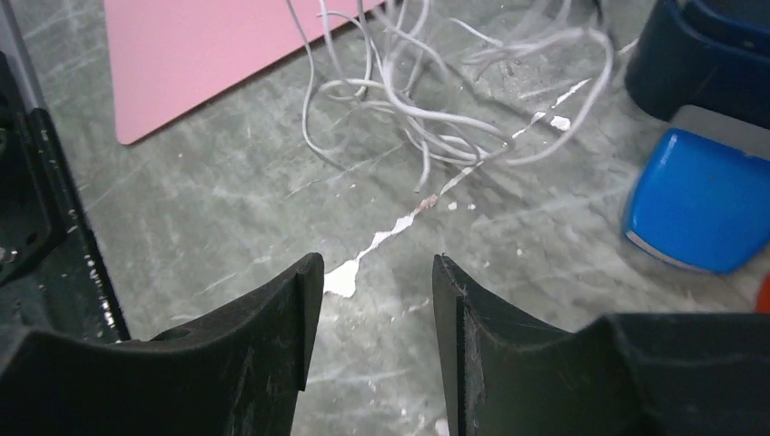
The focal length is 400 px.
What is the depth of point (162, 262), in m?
0.231
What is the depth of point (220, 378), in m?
0.061
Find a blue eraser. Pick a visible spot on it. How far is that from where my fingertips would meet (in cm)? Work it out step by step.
Where the fingertips would meet: at (376, 265), depth ≈ 14.9 cm
Blue eraser: at (696, 217), depth ≈ 13.3 cm
Ahead = object depth - fingertip depth = 13.3 - 14.9 = -1.6 cm
Right of the fingertips ≈ 11.0 cm
Down from the fingertips ≈ -1.8 cm
Distance = sqrt(ahead^2 + right^2 + down^2) = sqrt((-1.6)^2 + 11.0^2 + (-1.8)^2) = 11.3 cm
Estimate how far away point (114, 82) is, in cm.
27.4
